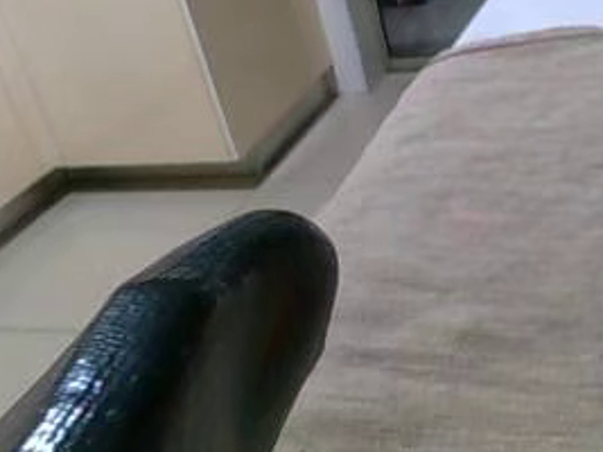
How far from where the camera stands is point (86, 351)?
75 millimetres

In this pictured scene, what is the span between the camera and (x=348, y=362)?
210 mm

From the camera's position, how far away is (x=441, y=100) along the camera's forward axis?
328mm

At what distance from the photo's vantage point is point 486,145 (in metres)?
0.29

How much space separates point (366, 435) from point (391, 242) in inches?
2.89

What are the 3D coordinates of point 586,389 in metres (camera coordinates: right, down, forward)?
(0.058, 0.034, 0.180)

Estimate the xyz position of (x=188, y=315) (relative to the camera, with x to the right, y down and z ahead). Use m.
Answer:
(-0.009, 0.007, 0.077)

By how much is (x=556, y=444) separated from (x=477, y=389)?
0.080ft

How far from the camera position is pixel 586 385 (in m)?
0.18

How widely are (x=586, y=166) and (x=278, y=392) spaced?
184 mm

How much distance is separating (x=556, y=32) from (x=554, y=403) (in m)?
0.21

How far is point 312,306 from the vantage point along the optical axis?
10.6cm

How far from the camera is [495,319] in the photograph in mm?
209

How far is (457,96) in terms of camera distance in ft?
1.08

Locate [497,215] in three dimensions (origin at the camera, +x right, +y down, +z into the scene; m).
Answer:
(0.054, -0.003, 0.249)

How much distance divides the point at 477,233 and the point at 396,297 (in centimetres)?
3.3

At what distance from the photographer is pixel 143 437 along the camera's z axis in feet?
0.22
